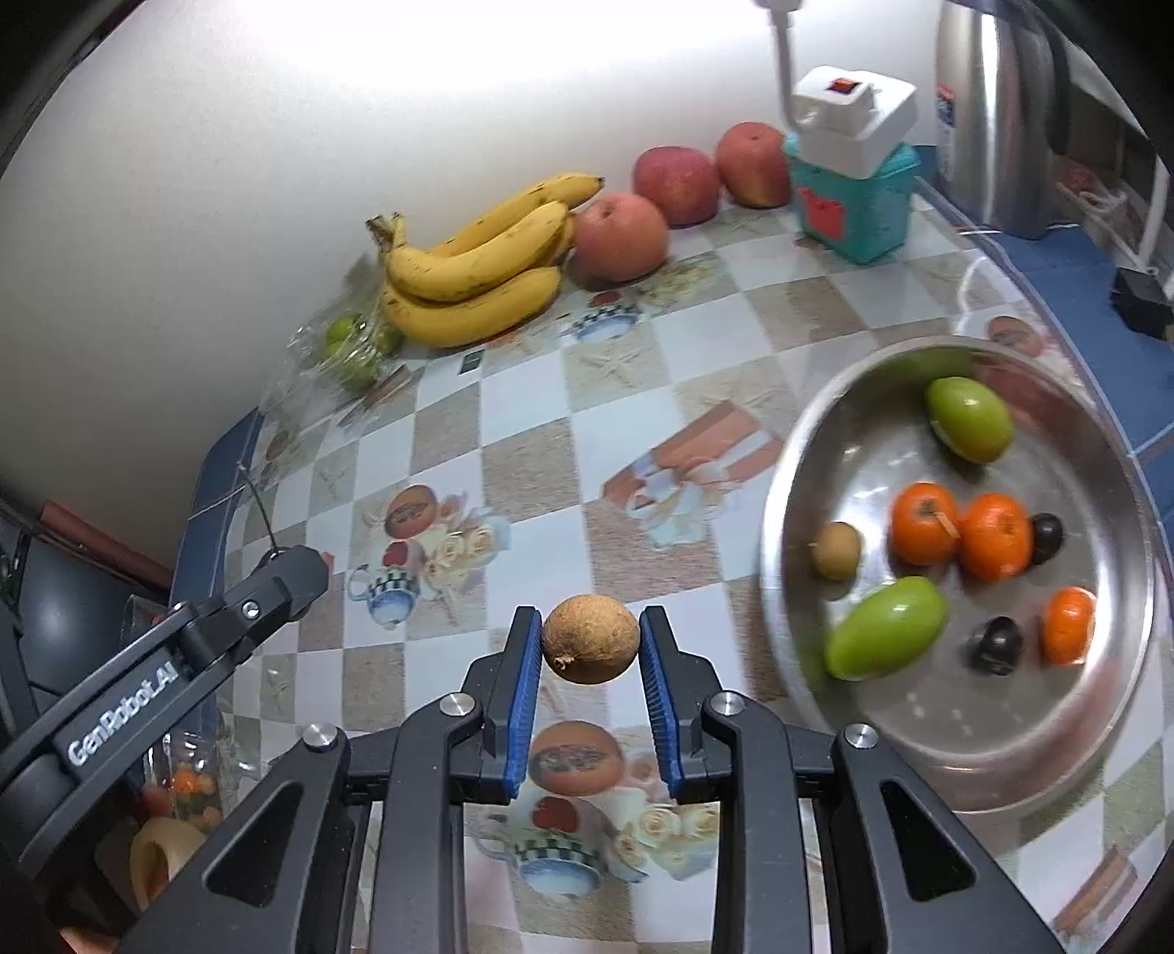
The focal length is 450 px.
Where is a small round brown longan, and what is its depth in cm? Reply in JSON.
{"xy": [588, 634], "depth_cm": 11.0}
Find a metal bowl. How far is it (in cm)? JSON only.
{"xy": [923, 704], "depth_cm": 14.5}
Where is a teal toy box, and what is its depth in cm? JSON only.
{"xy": [858, 216], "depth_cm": 20.9}
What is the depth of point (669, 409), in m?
0.255
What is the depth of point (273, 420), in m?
0.488
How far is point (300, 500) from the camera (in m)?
0.371
